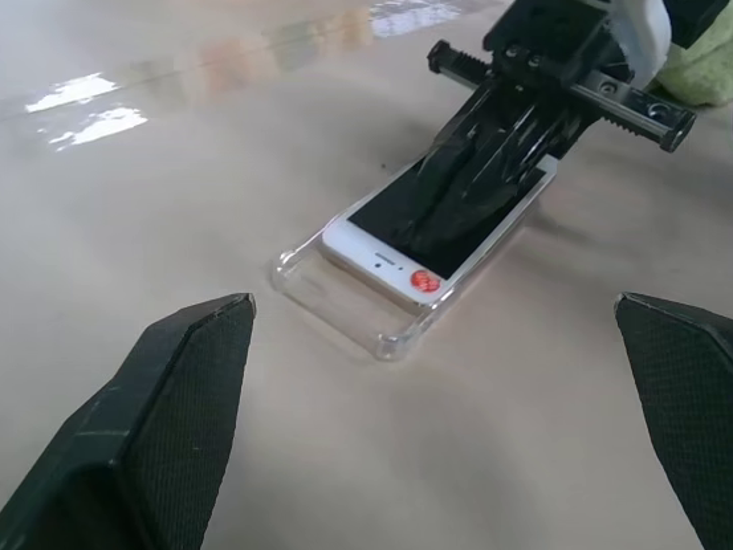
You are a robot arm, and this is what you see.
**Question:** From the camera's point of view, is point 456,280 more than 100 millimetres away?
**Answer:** Yes.

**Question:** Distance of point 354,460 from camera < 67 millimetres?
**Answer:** No.

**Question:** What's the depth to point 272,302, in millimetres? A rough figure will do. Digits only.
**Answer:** 184

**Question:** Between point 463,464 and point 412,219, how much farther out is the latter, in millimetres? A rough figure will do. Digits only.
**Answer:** 66

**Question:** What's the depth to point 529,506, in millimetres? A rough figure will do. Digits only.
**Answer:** 129

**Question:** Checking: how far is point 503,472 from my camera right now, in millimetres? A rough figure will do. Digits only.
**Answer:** 138

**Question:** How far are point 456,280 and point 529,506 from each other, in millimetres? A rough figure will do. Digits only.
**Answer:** 83

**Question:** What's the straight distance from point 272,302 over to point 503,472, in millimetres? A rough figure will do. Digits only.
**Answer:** 94

